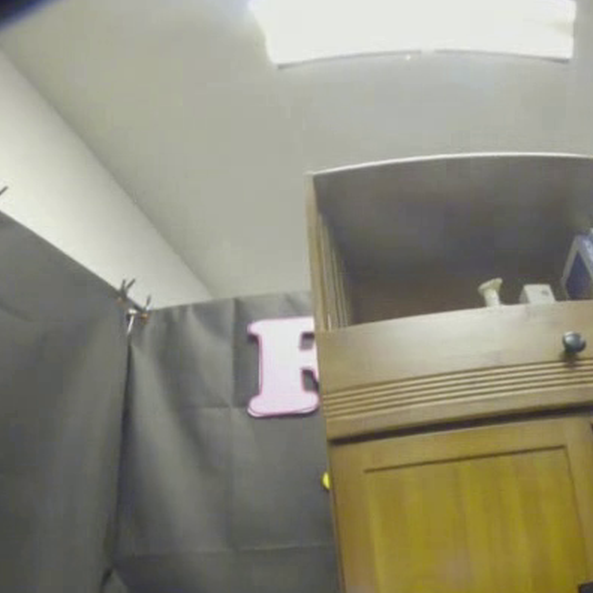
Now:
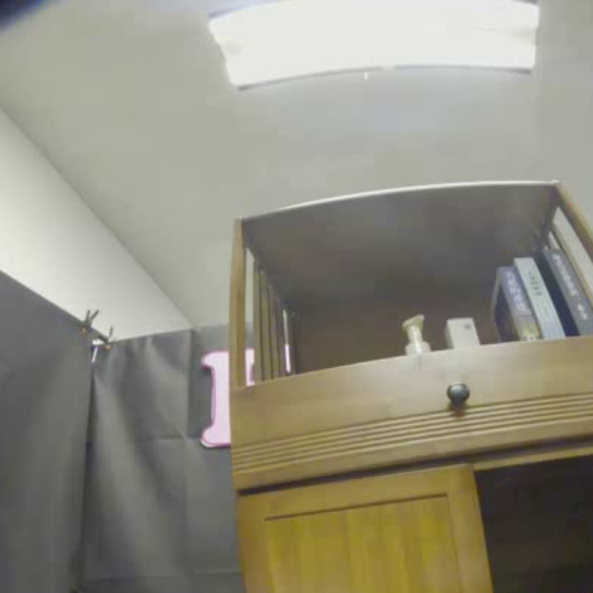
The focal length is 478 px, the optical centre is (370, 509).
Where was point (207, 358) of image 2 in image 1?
[253, 326]
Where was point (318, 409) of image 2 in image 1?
[419, 355]
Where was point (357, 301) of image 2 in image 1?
[416, 270]
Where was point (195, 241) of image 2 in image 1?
[226, 225]
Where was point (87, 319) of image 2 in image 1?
[123, 288]
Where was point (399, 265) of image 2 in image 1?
[465, 232]
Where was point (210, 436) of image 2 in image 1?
[257, 405]
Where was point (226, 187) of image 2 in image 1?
[267, 166]
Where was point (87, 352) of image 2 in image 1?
[123, 320]
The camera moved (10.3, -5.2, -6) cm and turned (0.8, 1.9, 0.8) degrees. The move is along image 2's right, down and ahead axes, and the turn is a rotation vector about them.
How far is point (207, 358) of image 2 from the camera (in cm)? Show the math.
Same point in image 1: (253, 326)
Lens distortion: too large to triangulate
Estimated depth ≈ 130.5 cm
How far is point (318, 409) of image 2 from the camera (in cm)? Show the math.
Same point in image 1: (419, 355)
Lens distortion: too large to triangulate
Estimated depth ≈ 58.7 cm
